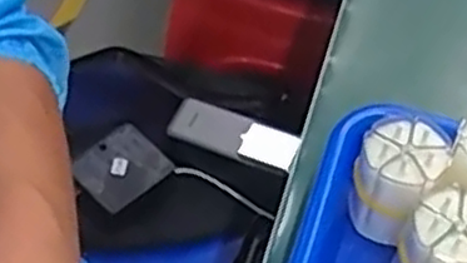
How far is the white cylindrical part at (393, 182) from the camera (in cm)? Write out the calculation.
Edges: (429, 124), (357, 232)
Real span ≈ 6.1 cm
Span in the image = √((429 - 357)² + (232 - 124)²) = 130 px
Focal length ≈ 840 px
Distance from the camera = focal length × real span / span in the image = 840 × 6.1 / 130 = 39.4 cm
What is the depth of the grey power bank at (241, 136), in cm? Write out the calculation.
Edges: (173, 114), (294, 158)
Real span ≈ 12.2 cm
Span in the image = √((294 - 173)² + (158 - 114)²) = 129 px
Distance from the camera = focal length × real span / span in the image = 840 × 12.2 / 129 = 79.4 cm
